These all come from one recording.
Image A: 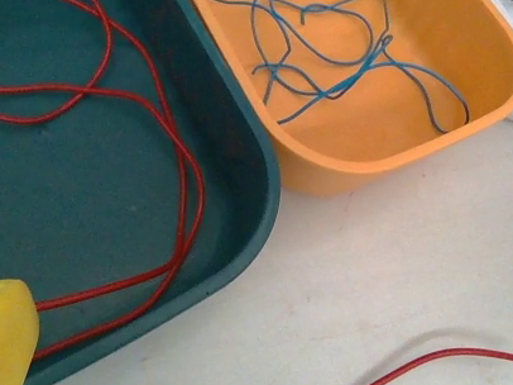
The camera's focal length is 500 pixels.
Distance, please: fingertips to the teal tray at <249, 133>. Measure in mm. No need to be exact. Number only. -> 127
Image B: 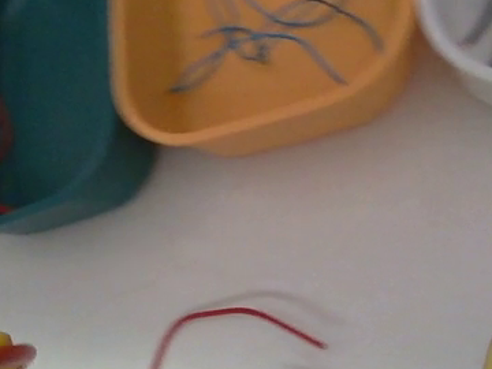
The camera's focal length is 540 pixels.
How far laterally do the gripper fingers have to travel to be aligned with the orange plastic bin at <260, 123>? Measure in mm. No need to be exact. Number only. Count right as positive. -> 5
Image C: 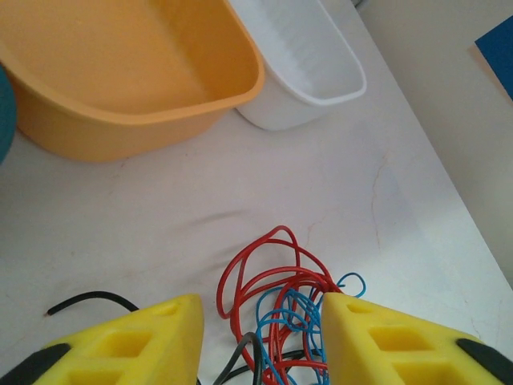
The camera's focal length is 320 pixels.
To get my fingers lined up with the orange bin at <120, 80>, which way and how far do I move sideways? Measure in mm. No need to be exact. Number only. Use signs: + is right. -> -101
